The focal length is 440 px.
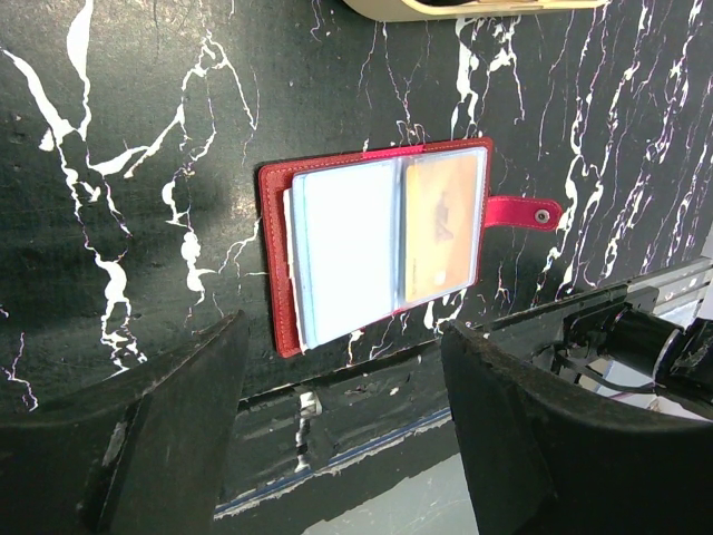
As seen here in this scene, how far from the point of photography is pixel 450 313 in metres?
0.321

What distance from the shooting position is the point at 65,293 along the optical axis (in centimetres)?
17.3

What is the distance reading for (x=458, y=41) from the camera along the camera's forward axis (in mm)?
243

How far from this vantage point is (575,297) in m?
0.427

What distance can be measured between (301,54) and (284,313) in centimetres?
12.5

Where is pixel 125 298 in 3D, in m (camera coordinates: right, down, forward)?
(-0.096, 0.012, 0.187)

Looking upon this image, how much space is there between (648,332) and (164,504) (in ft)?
1.636

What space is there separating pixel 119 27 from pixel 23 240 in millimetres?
85

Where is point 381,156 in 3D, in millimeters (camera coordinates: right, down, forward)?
(18, -61, 235)

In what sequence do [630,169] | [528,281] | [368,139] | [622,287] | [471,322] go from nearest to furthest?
[368,139] < [471,322] < [528,281] < [630,169] < [622,287]

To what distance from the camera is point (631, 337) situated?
17.86 inches

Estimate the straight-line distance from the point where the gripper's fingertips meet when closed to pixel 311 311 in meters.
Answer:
0.083

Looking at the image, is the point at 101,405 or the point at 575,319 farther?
the point at 575,319

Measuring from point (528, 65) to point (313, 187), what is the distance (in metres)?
0.179

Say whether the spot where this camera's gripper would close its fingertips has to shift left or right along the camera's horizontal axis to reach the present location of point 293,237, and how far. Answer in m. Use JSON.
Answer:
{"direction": "left", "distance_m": 0.025}

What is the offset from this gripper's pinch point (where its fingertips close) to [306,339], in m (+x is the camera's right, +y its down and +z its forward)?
(-0.021, 0.018, 0.087)

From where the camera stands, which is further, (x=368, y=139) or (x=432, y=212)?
(x=432, y=212)

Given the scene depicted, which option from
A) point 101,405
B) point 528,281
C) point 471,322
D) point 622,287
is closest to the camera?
point 101,405

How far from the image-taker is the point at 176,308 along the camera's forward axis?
0.661 feet

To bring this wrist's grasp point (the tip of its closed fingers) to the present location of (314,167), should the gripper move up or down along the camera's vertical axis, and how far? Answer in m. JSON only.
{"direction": "up", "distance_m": 0.069}

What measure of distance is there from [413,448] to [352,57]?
0.286m

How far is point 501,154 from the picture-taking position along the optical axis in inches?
11.61

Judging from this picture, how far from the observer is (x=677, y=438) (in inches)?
1.70

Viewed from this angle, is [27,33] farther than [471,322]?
No

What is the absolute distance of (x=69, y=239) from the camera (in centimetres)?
16.8

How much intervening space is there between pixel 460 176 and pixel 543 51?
0.357ft

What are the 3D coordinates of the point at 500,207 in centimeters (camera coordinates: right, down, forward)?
(10.6, -4.4, 30.4)
